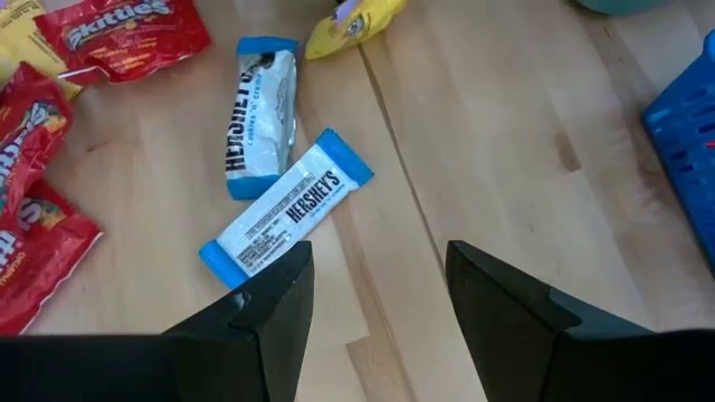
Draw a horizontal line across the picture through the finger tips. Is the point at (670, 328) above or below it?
Below

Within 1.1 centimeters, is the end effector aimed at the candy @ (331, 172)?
Nope

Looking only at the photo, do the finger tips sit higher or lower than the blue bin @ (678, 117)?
Lower

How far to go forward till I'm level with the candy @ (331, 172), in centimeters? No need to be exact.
Around 8 centimeters

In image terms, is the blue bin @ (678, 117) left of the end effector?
Nope

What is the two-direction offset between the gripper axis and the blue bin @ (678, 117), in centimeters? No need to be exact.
Right 13 centimeters / up 3 centimeters

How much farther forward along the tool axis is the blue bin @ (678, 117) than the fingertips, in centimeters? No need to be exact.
Around 7 centimeters

